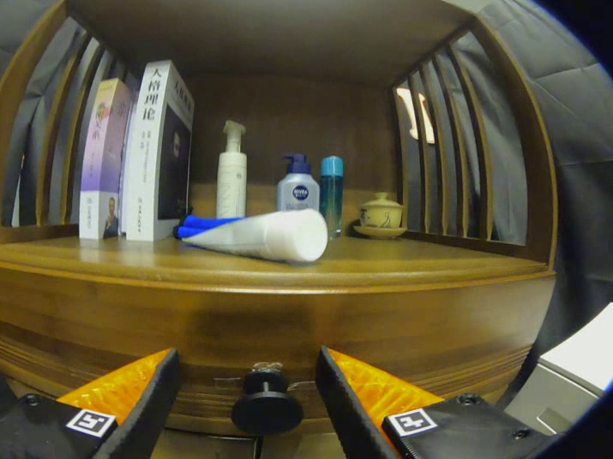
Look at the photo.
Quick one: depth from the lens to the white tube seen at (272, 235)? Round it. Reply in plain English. Roughly 18 centimetres from the viewpoint.
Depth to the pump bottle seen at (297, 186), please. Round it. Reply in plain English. The camera is 39 centimetres from the pump bottle seen at (297, 186).
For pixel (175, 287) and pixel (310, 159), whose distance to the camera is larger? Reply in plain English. Pixel (310, 159) is deeper.
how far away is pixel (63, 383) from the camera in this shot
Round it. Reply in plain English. Estimated at 12 centimetres.
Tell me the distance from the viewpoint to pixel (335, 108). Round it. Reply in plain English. It's roughly 51 centimetres from the lens.
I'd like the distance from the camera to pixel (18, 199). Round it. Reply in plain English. Looks like 46 centimetres.
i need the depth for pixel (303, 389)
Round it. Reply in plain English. 15 centimetres, roughly.
